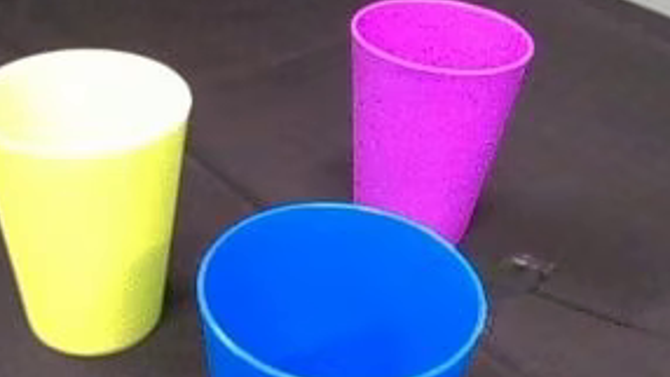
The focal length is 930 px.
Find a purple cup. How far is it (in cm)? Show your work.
Location: (436, 106)
Opposite edges: (351, 81), (502, 137)
Span in the image = √((502 − 351)² + (137 − 81)²) = 161 px
True span ≈ 5.6 cm
Depth = focal length × true span / span in the image = 930 × 5.6 / 161 = 32.3 cm
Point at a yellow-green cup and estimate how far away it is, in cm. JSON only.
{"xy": [80, 197], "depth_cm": 24.8}
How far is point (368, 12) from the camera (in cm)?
33.9
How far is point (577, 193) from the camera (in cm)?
39.2
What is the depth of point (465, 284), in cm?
21.0
